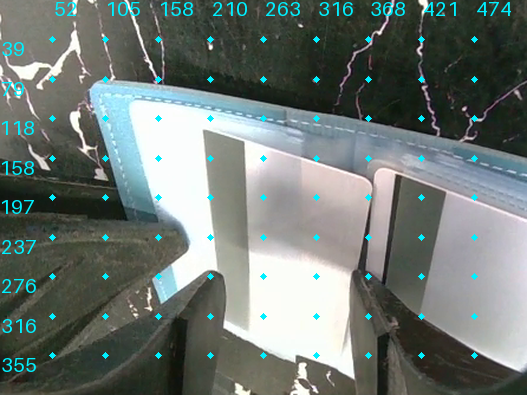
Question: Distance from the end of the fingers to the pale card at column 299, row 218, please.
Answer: 1.9 cm.

